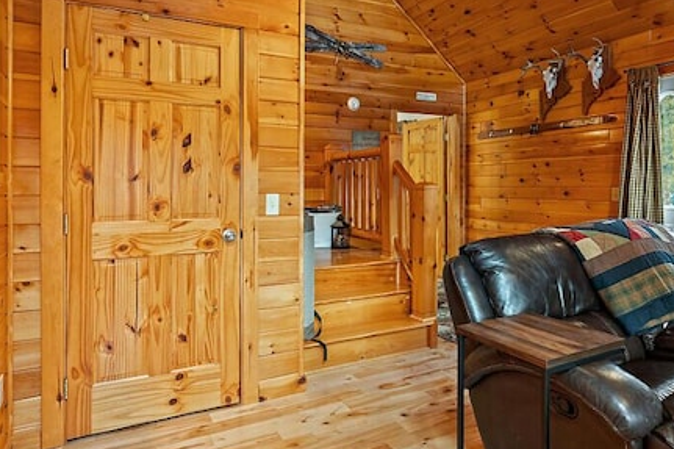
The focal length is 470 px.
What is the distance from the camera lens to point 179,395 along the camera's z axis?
2.54 meters

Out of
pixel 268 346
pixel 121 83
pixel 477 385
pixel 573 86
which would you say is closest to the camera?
pixel 477 385

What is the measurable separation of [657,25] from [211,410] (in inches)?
170

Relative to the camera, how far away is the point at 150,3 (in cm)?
234

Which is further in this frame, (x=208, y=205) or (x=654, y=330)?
(x=208, y=205)

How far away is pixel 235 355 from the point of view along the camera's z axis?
2659 millimetres

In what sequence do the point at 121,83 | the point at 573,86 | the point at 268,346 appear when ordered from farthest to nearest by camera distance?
1. the point at 573,86
2. the point at 268,346
3. the point at 121,83

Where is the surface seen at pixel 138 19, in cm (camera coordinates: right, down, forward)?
(-99, -102, 233)

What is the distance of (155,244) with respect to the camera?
2.44 m

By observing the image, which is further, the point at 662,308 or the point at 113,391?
the point at 113,391

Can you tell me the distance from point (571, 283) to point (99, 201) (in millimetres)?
2220

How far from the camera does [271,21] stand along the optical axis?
2.64 metres

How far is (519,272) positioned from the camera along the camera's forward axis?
1.93 m

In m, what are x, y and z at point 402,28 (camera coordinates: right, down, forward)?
(0.75, -2.21, 5.17)

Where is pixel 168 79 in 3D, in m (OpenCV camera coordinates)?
(-0.86, -0.75, 2.40)

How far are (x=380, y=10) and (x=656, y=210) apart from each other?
132 inches

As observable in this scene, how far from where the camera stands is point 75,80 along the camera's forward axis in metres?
2.23

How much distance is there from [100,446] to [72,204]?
1144mm

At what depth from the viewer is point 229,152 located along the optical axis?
256 centimetres

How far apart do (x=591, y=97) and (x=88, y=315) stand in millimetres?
4312

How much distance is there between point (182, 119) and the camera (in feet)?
8.03

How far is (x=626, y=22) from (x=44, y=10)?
4.17 m
